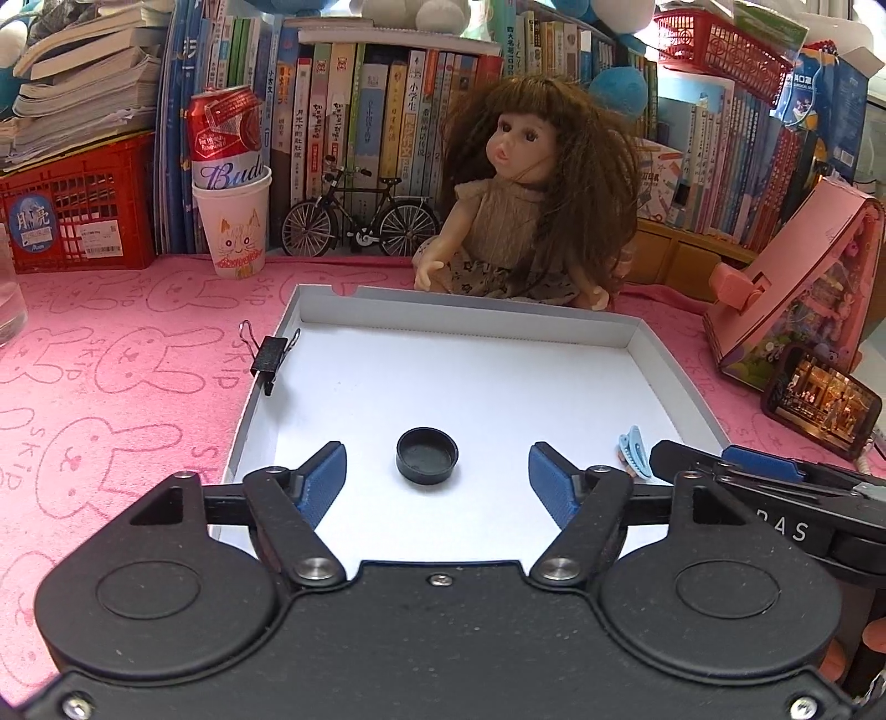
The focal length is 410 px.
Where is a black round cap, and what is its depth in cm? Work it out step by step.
Position in the image: (427, 456)
Edges: (396, 456), (458, 456)
Apparent span = 458 - 396 = 62 px
Actual span ≈ 3.4 cm
Distance from the camera = focal length · actual span / apparent span = 410 · 3.4 / 62 = 22.5 cm
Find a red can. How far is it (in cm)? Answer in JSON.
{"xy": [225, 129], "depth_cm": 27.1}
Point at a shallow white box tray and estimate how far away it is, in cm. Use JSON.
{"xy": [471, 322], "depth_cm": 32.9}
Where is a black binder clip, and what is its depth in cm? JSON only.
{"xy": [272, 358], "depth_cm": 22.6}
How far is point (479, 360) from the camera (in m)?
0.311
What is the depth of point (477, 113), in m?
0.326
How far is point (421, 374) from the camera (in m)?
0.289
